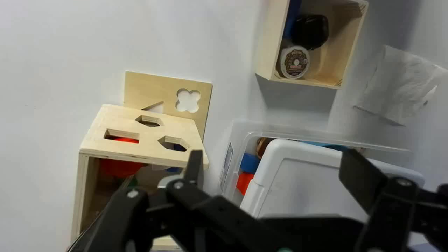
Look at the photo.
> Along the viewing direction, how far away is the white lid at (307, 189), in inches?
about 16.3 inches
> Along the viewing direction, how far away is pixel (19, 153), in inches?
about 15.3 inches
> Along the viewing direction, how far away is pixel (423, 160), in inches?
about 25.2 inches
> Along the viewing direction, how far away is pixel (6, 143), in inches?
about 15.0 inches
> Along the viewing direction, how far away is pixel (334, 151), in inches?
about 15.8 inches
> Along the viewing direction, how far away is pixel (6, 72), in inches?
about 13.7 inches
